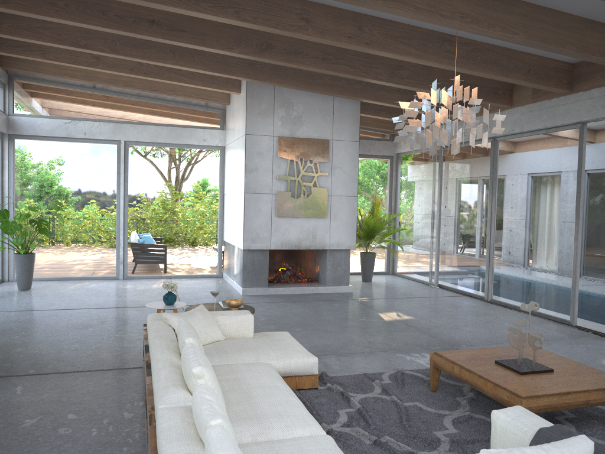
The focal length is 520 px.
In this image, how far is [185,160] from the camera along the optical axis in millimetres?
10479

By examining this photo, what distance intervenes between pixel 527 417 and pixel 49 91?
32.0 feet

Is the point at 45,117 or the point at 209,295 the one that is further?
the point at 45,117

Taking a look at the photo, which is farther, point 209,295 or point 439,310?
point 209,295

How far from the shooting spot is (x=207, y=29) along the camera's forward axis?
21.8ft

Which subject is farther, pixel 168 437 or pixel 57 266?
pixel 57 266

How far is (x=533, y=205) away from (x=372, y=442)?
18.4 ft

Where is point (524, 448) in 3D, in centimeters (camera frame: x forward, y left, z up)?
(201, -85, -85)

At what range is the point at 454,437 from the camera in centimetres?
349

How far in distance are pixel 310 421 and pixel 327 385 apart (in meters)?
1.43

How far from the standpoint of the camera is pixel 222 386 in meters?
3.53

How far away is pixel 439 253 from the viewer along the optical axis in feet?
33.7

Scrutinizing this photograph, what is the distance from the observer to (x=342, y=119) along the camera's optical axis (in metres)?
9.16

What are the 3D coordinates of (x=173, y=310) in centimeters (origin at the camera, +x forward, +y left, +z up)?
(517, 127, -82)

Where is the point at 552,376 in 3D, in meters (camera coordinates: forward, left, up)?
(3.84, -1.83, -1.09)

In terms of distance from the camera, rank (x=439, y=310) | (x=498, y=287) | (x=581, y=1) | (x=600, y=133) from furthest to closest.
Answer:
(x=600, y=133), (x=498, y=287), (x=439, y=310), (x=581, y=1)

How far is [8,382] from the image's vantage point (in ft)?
14.5

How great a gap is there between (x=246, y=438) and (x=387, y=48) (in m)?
4.79

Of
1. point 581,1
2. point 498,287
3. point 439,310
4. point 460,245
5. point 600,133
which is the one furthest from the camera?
point 600,133

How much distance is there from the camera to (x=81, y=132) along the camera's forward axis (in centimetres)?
982

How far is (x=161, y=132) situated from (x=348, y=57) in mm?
4569

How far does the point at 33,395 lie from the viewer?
4.14m

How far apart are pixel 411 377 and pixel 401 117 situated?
93.1 inches
